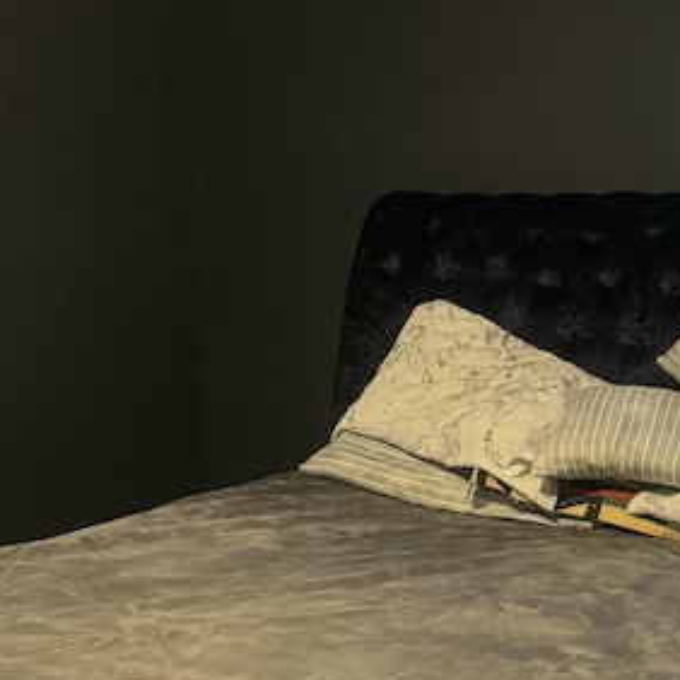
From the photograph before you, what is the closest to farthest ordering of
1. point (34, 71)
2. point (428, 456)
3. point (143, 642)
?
point (143, 642)
point (428, 456)
point (34, 71)

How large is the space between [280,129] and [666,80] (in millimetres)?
1357

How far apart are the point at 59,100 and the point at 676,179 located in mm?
1885

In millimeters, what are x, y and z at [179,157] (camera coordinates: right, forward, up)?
(-536, 4843, 608)

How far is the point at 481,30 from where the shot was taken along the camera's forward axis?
13.7ft

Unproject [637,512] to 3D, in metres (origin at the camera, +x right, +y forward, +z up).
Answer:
(0.65, 3.07, -0.37)

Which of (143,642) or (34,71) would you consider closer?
(143,642)

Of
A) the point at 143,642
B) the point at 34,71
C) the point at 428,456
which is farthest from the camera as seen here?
the point at 34,71

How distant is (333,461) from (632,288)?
0.87m

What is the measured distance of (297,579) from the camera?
276 cm

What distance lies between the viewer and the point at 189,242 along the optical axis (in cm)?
489

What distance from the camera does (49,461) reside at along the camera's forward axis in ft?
14.7

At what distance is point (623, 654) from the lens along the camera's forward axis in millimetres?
2295

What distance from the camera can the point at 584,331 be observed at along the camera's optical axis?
143 inches

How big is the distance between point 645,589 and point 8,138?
2.51m

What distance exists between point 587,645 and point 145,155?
282 cm

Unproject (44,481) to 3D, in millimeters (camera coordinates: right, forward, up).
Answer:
(-919, 4468, -441)

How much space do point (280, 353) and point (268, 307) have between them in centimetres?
16

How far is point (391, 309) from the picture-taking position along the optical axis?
4021mm

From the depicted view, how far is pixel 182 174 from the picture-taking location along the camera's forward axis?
4.85 metres

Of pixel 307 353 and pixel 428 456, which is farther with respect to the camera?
pixel 307 353

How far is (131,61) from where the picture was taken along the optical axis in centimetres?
466

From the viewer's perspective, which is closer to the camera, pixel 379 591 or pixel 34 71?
pixel 379 591
